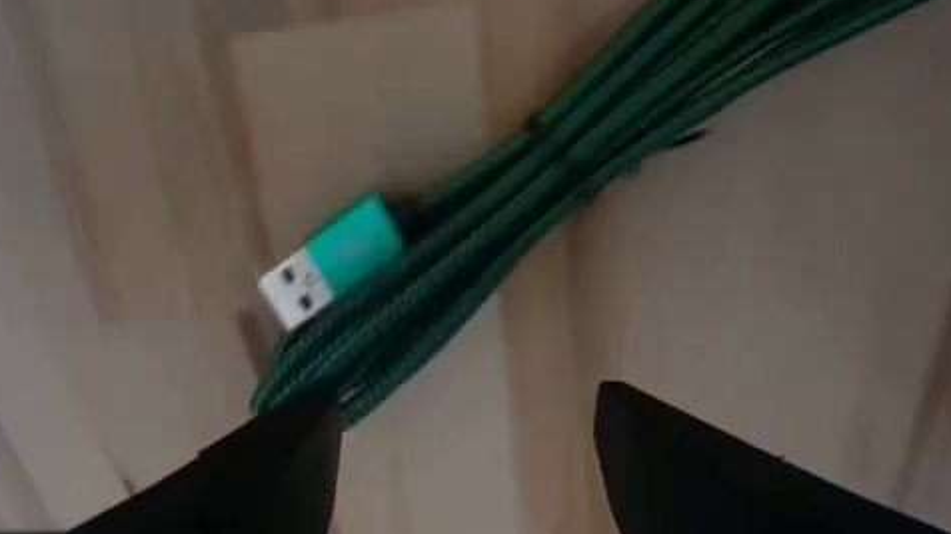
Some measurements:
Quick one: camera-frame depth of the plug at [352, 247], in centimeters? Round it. 12
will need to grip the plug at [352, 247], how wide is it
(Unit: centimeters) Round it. 1
